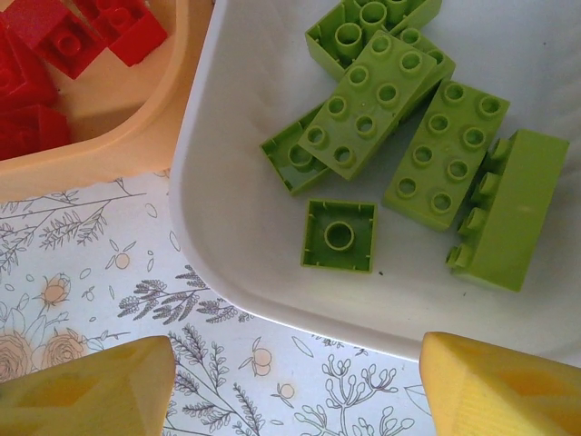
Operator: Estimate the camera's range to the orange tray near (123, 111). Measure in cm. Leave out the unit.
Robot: 21.9
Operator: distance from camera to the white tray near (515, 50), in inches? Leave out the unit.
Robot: 7.0
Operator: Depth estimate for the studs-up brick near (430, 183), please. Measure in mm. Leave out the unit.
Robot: 156
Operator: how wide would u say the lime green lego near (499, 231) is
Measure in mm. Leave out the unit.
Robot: 29
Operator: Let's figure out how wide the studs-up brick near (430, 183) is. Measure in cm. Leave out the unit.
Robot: 3.1
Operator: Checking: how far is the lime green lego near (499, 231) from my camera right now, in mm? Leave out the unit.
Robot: 138
